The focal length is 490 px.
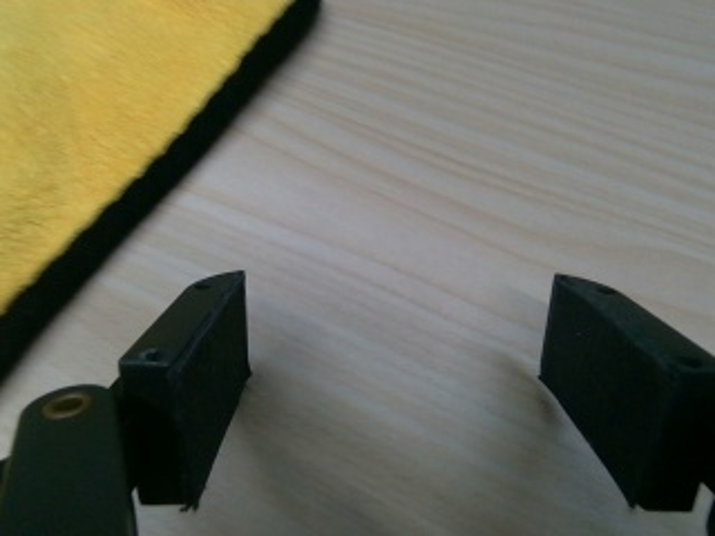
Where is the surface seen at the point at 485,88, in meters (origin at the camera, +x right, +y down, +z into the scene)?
(0.043, -0.060, 0.163)

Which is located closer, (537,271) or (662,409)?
(662,409)

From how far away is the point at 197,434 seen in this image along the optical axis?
68mm

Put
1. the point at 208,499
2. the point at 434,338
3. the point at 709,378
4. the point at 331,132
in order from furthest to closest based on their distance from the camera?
the point at 331,132 → the point at 434,338 → the point at 208,499 → the point at 709,378

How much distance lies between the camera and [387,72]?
16.5 centimetres

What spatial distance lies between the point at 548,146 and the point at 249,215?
0.093 metres

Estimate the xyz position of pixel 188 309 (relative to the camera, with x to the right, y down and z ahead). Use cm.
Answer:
(-2.6, 0.6, 7.6)

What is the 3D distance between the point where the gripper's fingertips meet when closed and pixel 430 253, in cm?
2.2

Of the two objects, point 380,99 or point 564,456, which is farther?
point 380,99

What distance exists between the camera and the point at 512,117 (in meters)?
0.156

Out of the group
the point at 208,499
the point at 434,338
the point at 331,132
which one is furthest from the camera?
the point at 331,132

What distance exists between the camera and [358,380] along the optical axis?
109mm

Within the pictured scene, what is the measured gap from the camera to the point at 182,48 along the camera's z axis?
0.168 meters

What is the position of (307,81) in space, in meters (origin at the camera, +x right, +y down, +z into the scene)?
(-0.017, -0.062, 0.161)

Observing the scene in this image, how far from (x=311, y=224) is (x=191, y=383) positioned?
72 millimetres

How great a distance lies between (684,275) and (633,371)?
76 mm

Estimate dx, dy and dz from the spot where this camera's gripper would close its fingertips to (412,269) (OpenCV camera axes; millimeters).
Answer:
(7, -6, 12)

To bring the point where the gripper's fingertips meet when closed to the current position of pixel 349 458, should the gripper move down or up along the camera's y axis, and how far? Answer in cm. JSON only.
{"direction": "down", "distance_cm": 3.3}

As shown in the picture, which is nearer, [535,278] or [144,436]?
[144,436]

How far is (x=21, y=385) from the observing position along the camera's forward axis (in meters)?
0.104

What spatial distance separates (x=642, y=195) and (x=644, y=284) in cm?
3.1

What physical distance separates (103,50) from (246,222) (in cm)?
9.3

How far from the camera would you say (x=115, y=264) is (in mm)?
121

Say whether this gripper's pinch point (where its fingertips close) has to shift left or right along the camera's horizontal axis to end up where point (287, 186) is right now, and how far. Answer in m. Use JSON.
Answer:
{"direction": "left", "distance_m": 0.026}

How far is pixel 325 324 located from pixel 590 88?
12.5 centimetres

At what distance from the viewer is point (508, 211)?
0.136m

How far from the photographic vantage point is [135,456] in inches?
2.53
